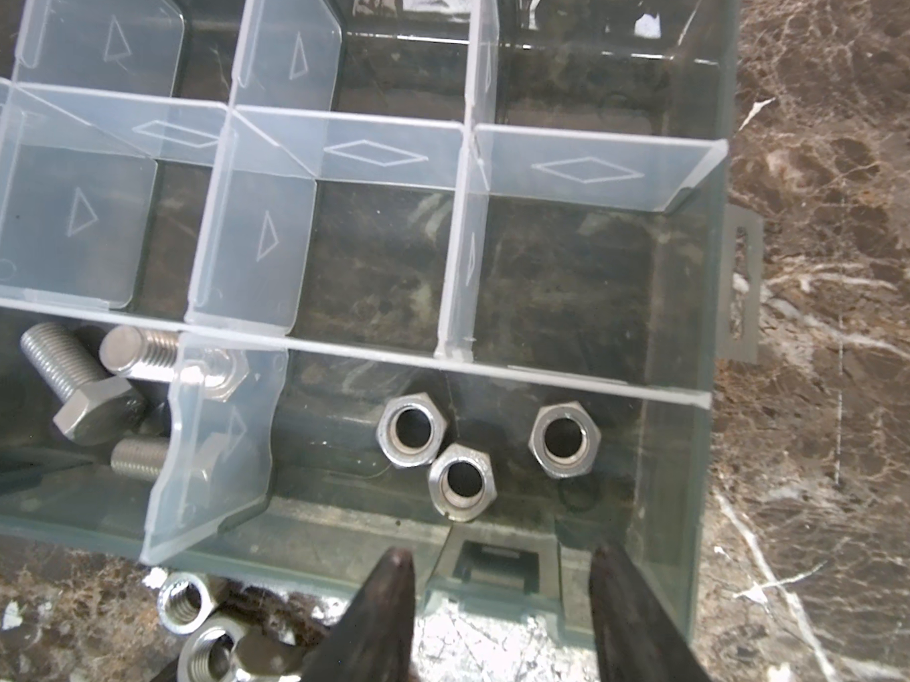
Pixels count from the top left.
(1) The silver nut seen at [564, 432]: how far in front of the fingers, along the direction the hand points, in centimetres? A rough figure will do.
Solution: 7 centimetres
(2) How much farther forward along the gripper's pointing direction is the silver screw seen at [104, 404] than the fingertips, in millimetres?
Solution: 73 millimetres
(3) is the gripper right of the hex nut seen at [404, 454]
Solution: yes
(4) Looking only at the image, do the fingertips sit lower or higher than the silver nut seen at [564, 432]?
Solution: lower
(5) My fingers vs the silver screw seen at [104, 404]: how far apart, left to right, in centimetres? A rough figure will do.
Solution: 14 centimetres to the left
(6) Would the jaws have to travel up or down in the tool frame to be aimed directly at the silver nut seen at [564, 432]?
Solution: down
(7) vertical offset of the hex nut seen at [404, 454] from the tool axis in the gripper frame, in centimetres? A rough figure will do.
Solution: 3 centimetres down
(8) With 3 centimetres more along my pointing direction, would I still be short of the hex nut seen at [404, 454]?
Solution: yes
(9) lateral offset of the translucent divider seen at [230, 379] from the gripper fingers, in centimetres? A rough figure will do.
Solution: 9 centimetres to the left
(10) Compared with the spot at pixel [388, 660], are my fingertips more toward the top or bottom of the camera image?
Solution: top
